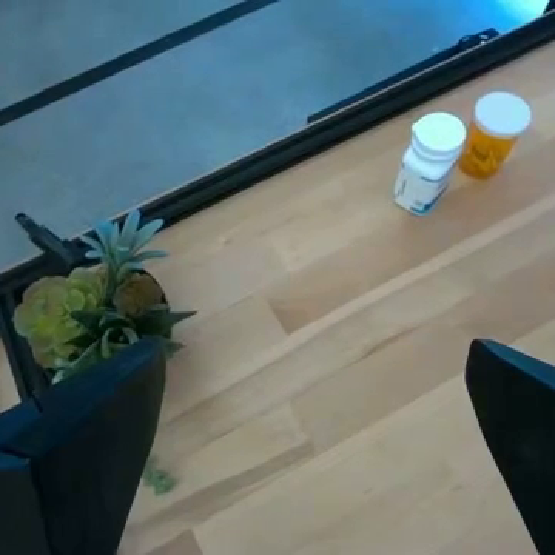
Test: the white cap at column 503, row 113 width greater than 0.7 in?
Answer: yes
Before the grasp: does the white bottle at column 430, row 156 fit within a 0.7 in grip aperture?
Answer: no
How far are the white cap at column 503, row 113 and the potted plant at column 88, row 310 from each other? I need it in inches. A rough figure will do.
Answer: around 14 in
